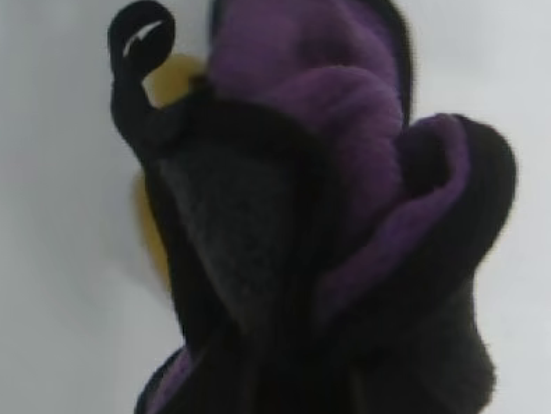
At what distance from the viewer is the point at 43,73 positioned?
0.717ft

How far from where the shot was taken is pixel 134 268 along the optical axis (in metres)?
0.22

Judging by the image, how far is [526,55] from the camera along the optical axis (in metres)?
0.19

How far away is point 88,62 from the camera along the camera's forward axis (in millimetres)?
216

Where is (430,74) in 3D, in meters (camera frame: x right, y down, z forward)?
(0.043, -0.037, 0.197)

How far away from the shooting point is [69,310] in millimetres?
223

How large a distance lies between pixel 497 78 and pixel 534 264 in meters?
0.05

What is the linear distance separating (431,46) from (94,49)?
10.0 centimetres

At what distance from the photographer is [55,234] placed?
22.2 centimetres

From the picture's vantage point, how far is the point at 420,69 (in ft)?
0.65

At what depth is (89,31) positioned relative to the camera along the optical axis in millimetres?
215

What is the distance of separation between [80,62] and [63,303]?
74 millimetres

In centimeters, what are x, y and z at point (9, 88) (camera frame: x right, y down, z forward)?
(-8.2, -3.7, 22.1)

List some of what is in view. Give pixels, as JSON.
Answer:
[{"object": "rag", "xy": [313, 220]}]

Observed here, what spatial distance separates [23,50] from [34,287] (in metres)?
0.07
